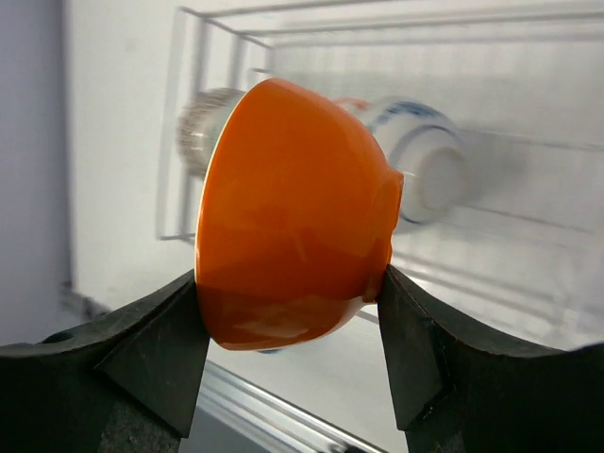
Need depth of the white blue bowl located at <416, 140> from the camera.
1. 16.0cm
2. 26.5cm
2. 26.5cm

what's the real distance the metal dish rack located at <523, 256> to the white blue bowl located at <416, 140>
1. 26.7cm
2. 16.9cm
2. 16.9cm

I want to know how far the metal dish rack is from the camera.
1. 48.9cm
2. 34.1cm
2. 34.1cm

